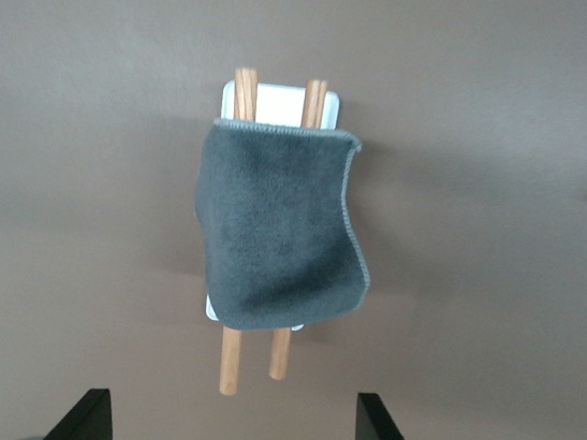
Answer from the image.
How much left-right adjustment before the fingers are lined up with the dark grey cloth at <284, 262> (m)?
right by 0.028 meters
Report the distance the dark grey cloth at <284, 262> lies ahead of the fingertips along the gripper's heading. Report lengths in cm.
15.1 centimeters
